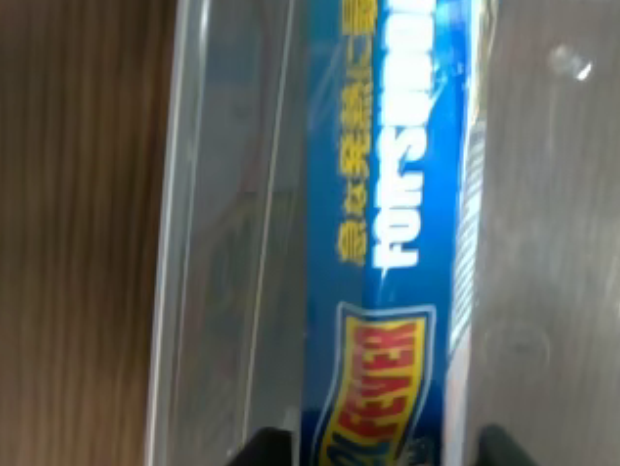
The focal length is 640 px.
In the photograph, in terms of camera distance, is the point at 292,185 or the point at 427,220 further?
the point at 292,185

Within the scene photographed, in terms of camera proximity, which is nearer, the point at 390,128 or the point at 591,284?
the point at 390,128

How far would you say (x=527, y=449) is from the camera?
0.629ft

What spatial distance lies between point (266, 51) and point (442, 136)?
0.413ft

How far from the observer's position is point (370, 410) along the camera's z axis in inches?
3.17

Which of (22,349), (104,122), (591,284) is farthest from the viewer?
(22,349)

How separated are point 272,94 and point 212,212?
42mm

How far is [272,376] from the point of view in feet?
0.69

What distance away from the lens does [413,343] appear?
0.08 m

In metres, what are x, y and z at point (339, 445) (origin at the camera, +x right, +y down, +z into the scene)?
(0.004, 0.028, 0.083)

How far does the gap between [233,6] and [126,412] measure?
14.1 centimetres

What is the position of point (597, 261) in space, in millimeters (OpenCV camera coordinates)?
(83, 8, 176)

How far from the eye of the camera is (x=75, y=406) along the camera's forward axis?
0.764 feet

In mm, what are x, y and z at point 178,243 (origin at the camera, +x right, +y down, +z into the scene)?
(-42, 3, 211)

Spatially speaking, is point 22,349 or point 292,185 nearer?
point 292,185

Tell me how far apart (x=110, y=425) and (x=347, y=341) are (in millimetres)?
176

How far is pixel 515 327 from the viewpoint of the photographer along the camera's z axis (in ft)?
0.61

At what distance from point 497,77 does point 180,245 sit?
11.2 cm

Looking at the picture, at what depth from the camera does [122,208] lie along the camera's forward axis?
0.702ft

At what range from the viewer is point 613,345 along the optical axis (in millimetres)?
179

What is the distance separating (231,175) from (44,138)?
6.6 cm

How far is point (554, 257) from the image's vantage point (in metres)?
0.18

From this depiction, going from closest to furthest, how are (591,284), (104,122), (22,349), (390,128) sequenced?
(390,128), (591,284), (104,122), (22,349)
